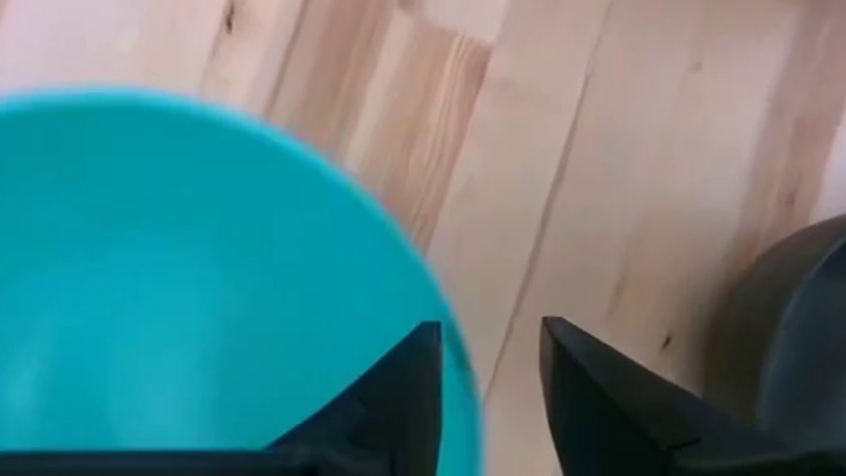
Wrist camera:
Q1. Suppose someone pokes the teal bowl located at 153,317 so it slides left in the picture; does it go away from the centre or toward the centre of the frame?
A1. away from the centre

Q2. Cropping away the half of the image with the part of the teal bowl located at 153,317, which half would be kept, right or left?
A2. right

